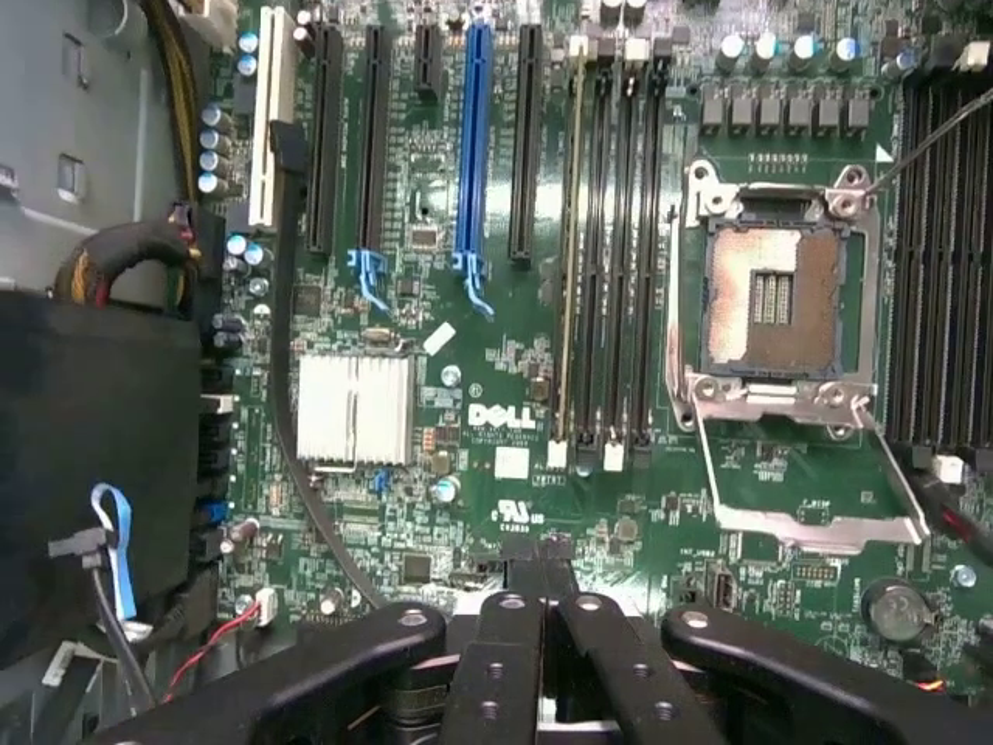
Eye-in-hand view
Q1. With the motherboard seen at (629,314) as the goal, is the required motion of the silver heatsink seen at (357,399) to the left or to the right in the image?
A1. right

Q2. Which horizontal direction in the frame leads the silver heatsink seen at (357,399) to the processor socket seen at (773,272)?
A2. right

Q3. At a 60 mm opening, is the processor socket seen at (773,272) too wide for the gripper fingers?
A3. nope

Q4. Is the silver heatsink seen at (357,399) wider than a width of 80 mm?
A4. nope

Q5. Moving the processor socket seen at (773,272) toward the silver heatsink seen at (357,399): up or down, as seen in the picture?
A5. down

